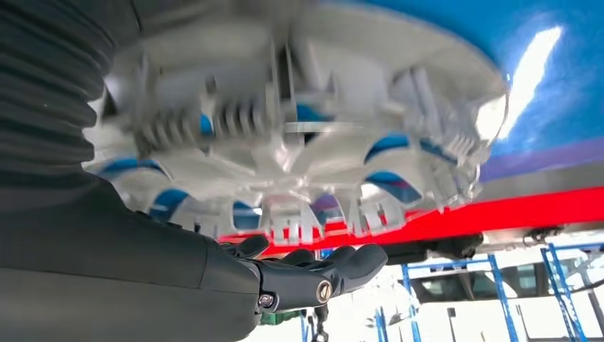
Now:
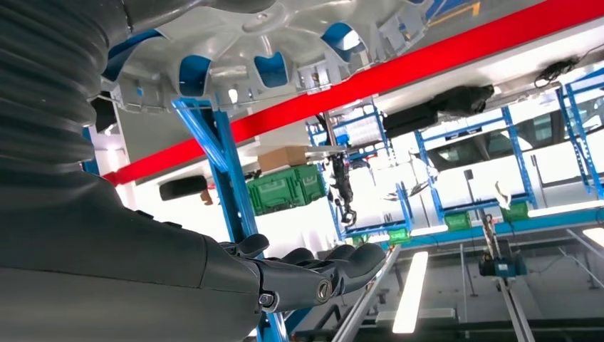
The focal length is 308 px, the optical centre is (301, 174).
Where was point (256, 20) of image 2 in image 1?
[264, 183]
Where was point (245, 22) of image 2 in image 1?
[253, 183]
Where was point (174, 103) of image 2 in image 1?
hidden
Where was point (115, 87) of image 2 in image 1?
hidden
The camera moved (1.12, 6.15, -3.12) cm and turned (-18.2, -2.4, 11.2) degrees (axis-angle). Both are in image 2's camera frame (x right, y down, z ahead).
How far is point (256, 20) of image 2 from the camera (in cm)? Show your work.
Same point in image 1: (264, 183)
Lens distortion: small
Without the rotation = (264, 183) rotated by (18.2, 2.4, -11.2) degrees = (269, 90)
Parallax in y = 90 - 20 = 70 px
Pixels from centre = 90 - 174 = -84 px
Depth = (focal length * move down - pixels from centre * move ahead) / parallax = (308 * 6.15 - (-84) * (-3.12)) / 70 = (1894.2 - 262.08) / 70 = 1632.12 / 70 = 23.3 cm
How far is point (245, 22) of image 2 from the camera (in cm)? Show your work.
Same point in image 1: (253, 183)
Lens distortion: small
Without the rotation = (253, 183) rotated by (18.2, 2.4, -11.2) degrees = (258, 92)
Parallax in y = 92 - 22 = 70 px
Pixels from centre = 92 - 174 = -82 px
Depth = (focal length * move down - pixels from centre * move ahead) / parallax = (308 * 6.15 - (-82) * (-3.12)) / 70 = (1894.2 - 255.84) / 70 = 1638.36 / 70 = 23.4 cm
